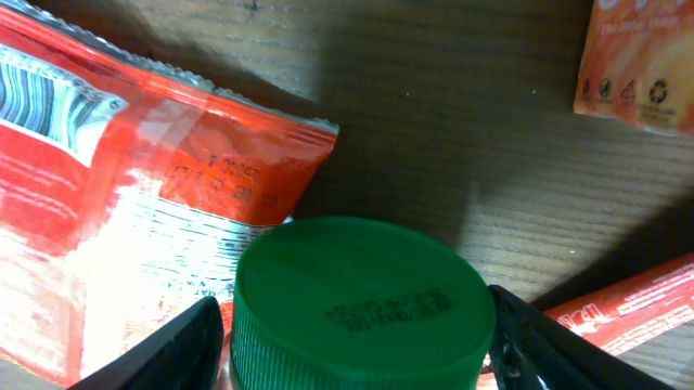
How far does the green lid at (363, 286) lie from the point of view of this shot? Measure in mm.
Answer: 83
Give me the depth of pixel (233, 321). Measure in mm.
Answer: 81
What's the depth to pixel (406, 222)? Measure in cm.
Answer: 12.3
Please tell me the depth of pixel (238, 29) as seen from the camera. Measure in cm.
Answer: 10.8
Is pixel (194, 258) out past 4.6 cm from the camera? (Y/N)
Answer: Y
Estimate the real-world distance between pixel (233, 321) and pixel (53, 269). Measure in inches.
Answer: 2.4
